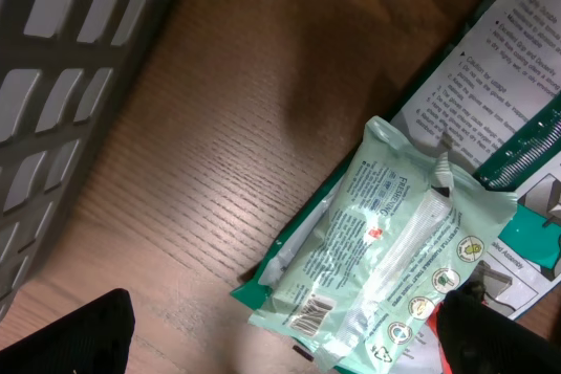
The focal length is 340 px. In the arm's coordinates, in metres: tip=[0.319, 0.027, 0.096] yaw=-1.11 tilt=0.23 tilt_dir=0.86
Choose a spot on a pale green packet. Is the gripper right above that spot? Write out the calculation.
Pale green packet: pixel (390, 251)
Where the gripper would land: (297, 201)
Error right in the image ~ 0.047 m
Error up in the image ~ -0.013 m
Image right, in the arm's axes = (cos(yaw), sin(yaw)) = (cos(-1.11), sin(-1.11)) = (0.445, -0.896)
Image up, in the arm's axes = (-sin(yaw), cos(yaw)) = (0.896, 0.445)
Move = error right * image right + error up * image up = 0.047 * (0.445, -0.896) + (-0.013) * (0.896, 0.445) = (0.009, -0.048) m
New position = tip + move = (0.319, 0.027) + (0.009, -0.048) = (0.328, -0.021) m
Distance to move = sqrt(0.009**2 + (-0.048)**2) = 0.049 m
Lined up (within 0.02 m)? 0.049 >= 0.02, so no
